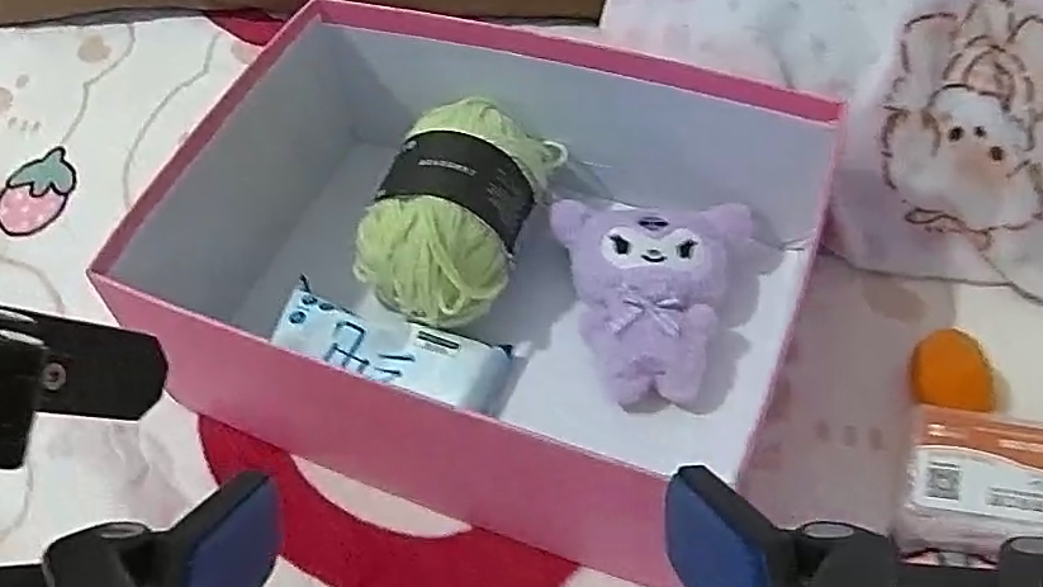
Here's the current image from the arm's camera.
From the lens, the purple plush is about 44 centimetres away.
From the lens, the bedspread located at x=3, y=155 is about 62 centimetres away.
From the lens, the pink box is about 50 centimetres away.
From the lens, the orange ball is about 39 centimetres away.
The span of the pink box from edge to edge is 31 centimetres.
